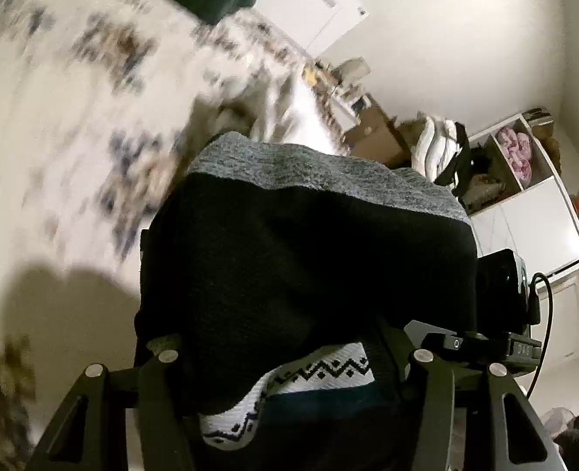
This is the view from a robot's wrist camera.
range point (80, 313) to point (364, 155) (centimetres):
203
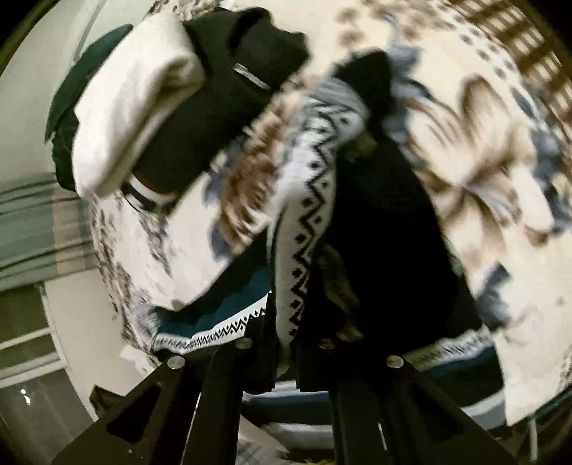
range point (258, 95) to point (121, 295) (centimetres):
94
